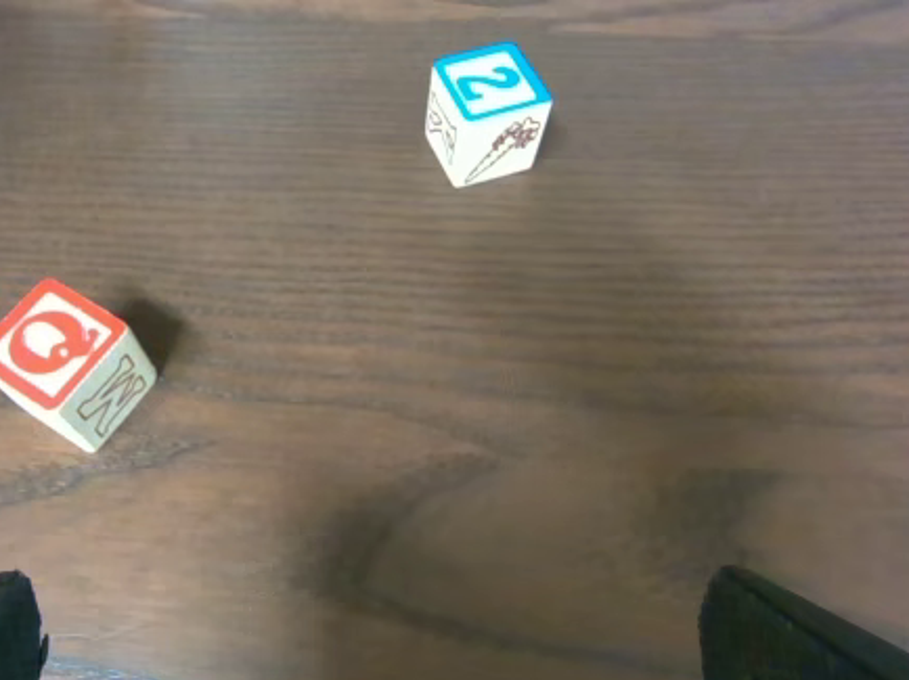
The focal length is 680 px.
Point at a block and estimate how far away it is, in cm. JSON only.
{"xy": [489, 101], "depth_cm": 20.8}
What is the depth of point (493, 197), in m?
0.230
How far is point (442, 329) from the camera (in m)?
0.208
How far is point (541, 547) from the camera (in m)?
0.180
